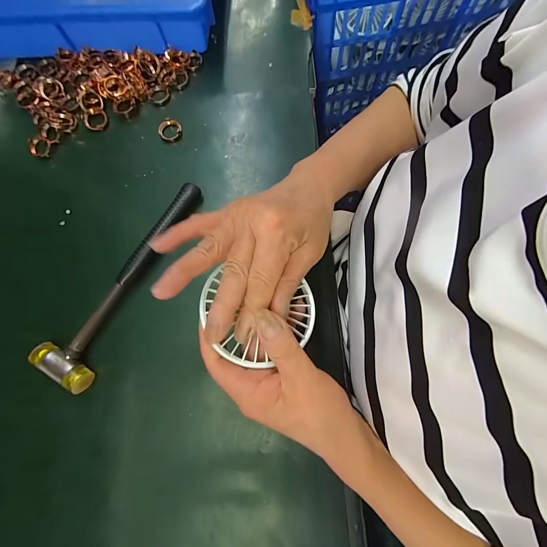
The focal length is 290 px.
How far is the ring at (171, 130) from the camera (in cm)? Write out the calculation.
Edge pixels: (157, 131), (182, 131)
Actual span ~ 3.1 cm
Span in the image = 182 - 157 = 25 px
Depth = focal length * actual span / span in the image = 290 * 3.1 / 25 = 36.0 cm
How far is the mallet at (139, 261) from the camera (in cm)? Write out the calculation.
Edge pixels: (202, 197), (42, 373)
Actual span ~ 25.3 cm
Span in the image = sqrt((202 - 42)**2 + (373 - 197)**2) = 238 px
Depth = focal length * actual span / span in the image = 290 * 25.3 / 238 = 30.8 cm
